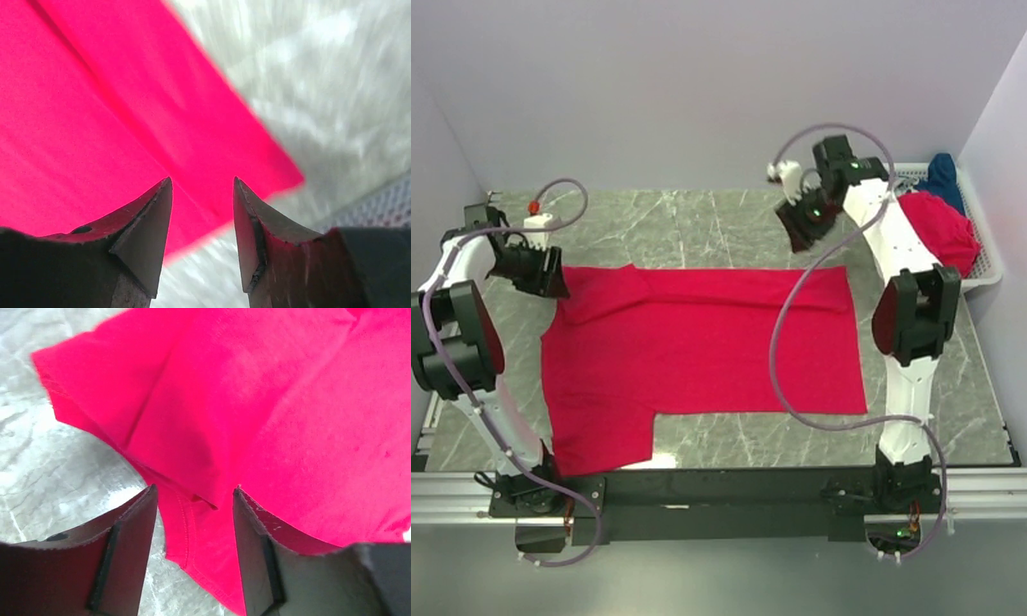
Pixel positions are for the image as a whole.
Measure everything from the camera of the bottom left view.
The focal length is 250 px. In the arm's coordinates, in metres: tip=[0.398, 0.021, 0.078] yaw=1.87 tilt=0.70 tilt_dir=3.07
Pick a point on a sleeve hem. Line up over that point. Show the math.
Sleeve hem: at (186, 533)
Where the gripper would land: (180, 474)
Offset right in the image ≈ 0.009 m
Offset up in the image ≈ -0.060 m
Image right, in the arm's axes = (cos(yaw), sin(yaw)) = (cos(1.87), sin(1.87)) = (-0.295, 0.956)
Image up, in the arm's axes = (-sin(yaw), cos(yaw)) = (-0.956, -0.295)
Move = offset right · image right + offset up · image up = 0.009 · (-0.295, 0.956) + (-0.060) · (-0.956, -0.295) = (0.055, 0.026) m
Goal = tip + move = (0.398, 0.021) + (0.055, 0.026) = (0.453, 0.047) m
Distance to move = √(0.055² + 0.026²) = 0.061 m
Already lined up (within 0.02 m)? 0.061 ≥ 0.02, so no
